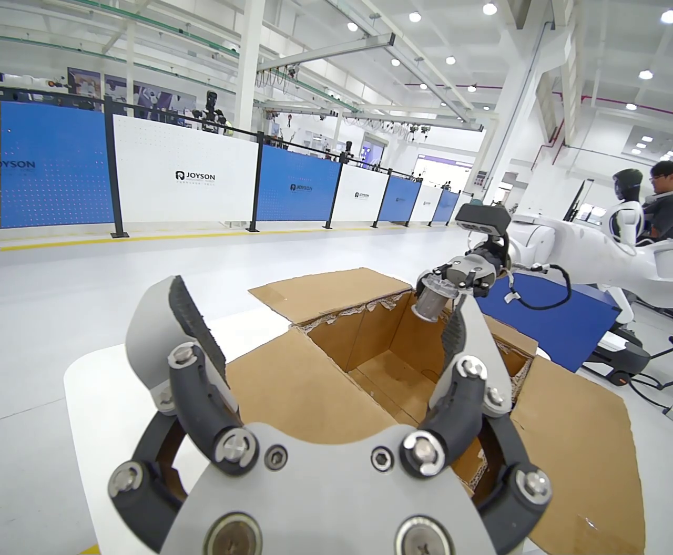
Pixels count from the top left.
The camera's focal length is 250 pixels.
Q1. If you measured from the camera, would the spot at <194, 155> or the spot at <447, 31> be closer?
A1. The spot at <194, 155>.

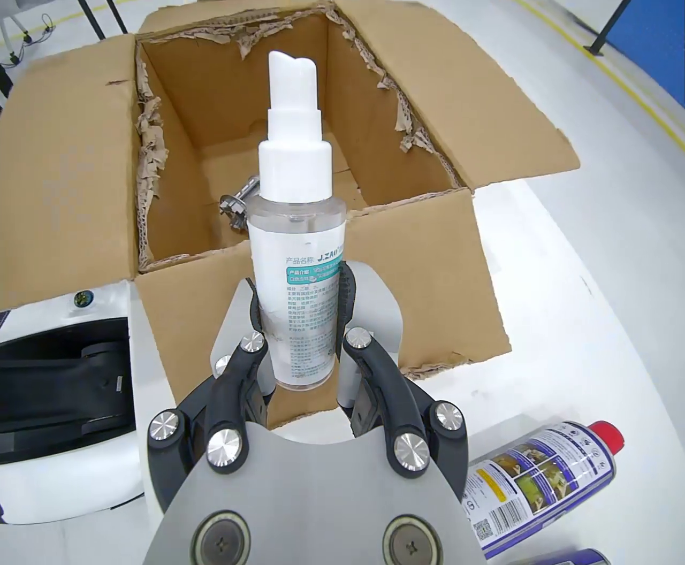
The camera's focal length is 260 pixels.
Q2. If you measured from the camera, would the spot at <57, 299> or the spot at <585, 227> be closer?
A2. The spot at <57, 299>.

